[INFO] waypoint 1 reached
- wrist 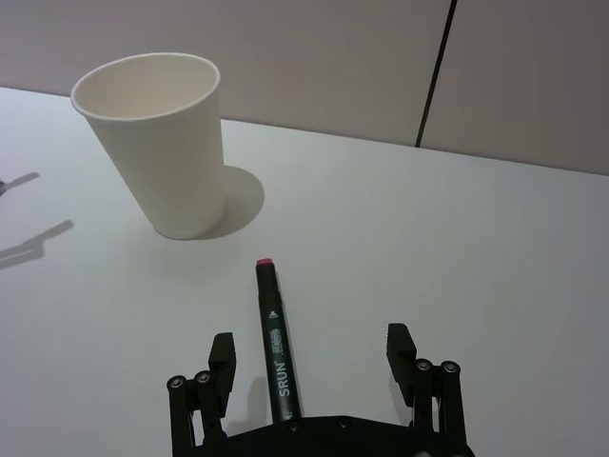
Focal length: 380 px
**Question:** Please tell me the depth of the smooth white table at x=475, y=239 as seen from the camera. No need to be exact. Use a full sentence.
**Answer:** The camera depth at the smooth white table at x=475, y=239 is 288mm.

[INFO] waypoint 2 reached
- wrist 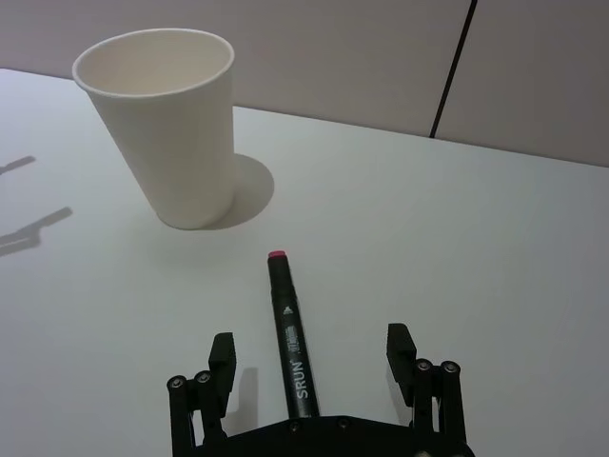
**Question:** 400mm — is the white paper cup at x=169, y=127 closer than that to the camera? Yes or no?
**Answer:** yes

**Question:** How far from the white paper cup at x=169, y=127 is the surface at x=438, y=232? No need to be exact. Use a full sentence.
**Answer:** distance from the surface at x=438, y=232 to the white paper cup at x=169, y=127 is roughly 195mm

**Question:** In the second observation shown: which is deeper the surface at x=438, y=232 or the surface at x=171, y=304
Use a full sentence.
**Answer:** Of the surface at x=438, y=232 and the surface at x=171, y=304, the more distant from the viewpoint is the surface at x=438, y=232.

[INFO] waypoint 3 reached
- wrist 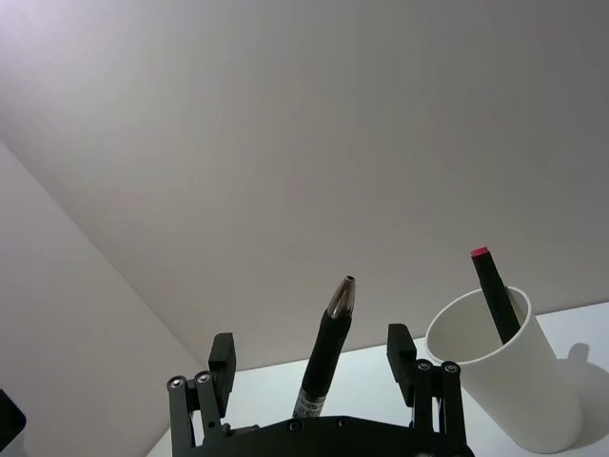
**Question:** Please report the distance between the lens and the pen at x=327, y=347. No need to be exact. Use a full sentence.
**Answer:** From where the picture was taken, the pen at x=327, y=347 is about 151mm away.

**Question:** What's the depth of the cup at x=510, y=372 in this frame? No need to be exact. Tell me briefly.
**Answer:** The cup at x=510, y=372 appears at a camera distance of 255mm.

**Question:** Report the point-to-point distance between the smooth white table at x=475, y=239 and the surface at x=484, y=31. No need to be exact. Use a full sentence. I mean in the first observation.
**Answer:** Measured point to point, the smooth white table at x=475, y=239 and the surface at x=484, y=31 are 156mm apart.

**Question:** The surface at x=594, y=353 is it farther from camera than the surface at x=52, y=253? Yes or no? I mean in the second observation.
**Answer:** no

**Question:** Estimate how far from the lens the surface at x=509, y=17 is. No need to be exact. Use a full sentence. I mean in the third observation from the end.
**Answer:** The range from the camera to the surface at x=509, y=17 is 267mm.

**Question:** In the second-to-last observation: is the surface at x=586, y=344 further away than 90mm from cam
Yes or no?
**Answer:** yes

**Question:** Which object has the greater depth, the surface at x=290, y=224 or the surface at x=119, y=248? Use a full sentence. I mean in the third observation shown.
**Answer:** Of the pair the surface at x=290, y=224 and the surface at x=119, y=248, the one farther out is the surface at x=119, y=248.

